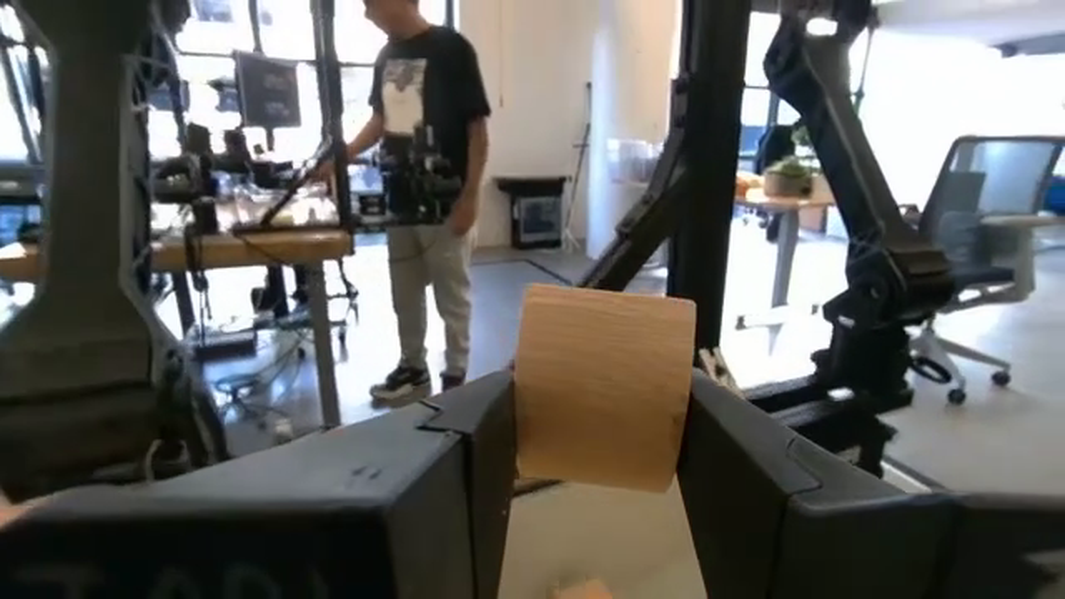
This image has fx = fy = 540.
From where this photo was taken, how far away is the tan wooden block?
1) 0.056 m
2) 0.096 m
2

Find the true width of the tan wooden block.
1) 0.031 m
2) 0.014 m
1

